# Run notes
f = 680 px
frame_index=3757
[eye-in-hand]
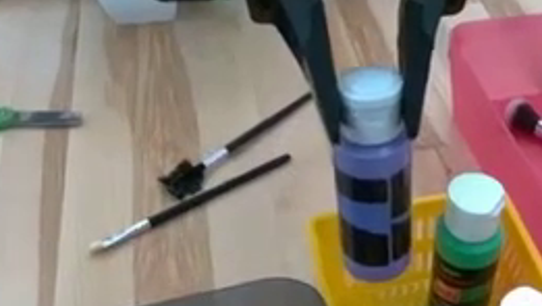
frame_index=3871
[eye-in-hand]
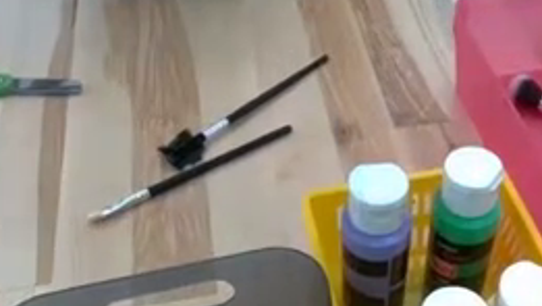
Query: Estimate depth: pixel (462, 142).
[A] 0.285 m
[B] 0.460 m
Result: B
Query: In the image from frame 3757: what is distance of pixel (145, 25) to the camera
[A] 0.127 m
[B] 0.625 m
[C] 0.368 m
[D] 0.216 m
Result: B
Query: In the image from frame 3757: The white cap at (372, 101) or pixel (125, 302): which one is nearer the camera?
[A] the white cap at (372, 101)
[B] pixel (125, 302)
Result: A
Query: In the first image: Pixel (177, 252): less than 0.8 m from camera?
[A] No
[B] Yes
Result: B
